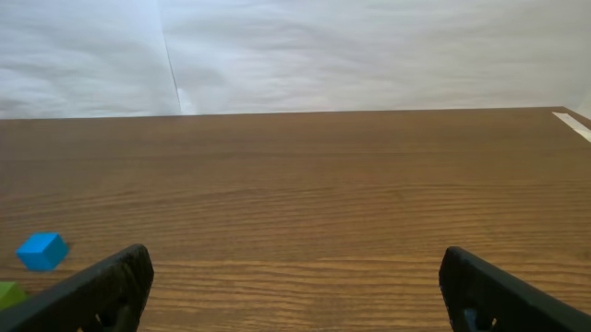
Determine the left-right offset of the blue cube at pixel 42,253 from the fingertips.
9.9 in to the left
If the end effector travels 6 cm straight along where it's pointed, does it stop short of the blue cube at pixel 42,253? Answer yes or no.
yes
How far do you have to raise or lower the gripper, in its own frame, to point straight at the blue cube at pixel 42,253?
5.5 in down
